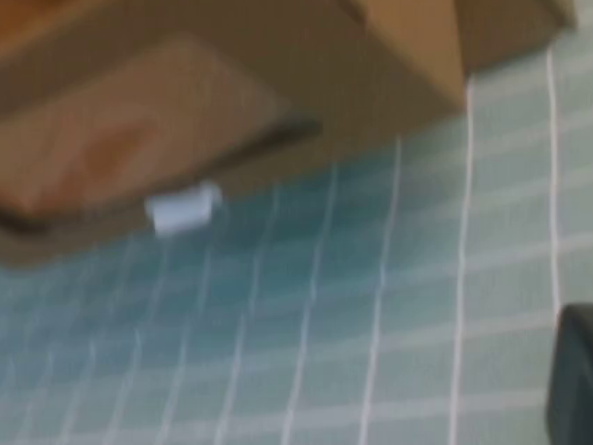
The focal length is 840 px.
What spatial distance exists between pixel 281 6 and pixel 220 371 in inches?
10.70

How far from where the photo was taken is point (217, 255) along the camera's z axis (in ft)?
1.797

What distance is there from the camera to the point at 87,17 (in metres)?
0.267

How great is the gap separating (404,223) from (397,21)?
18.6 cm

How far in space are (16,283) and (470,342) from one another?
43.7 centimetres

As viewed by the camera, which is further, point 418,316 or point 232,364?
point 232,364

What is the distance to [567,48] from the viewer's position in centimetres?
45.6

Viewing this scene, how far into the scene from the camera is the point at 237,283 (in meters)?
0.519

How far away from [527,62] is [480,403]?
201mm

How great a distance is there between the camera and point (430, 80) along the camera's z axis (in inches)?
11.60

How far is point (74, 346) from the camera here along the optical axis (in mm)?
592

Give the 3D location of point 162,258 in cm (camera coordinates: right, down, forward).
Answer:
(-9.3, 2.5, 58.5)

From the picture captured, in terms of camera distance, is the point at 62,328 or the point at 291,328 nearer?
the point at 291,328

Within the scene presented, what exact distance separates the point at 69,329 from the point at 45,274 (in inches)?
3.37

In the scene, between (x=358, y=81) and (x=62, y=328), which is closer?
(x=358, y=81)

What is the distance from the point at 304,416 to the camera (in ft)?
1.403

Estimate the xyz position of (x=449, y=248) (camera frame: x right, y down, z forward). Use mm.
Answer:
(78, 13, 429)

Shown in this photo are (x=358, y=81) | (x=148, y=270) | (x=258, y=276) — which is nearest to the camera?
(x=358, y=81)

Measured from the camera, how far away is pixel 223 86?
304mm

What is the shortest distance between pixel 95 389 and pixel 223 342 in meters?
0.107

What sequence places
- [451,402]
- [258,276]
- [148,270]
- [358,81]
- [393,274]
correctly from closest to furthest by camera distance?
[358,81] < [451,402] < [393,274] < [258,276] < [148,270]

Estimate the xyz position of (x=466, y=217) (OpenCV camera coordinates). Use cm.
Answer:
(8.7, -0.3, 43.4)

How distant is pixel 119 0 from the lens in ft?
0.847
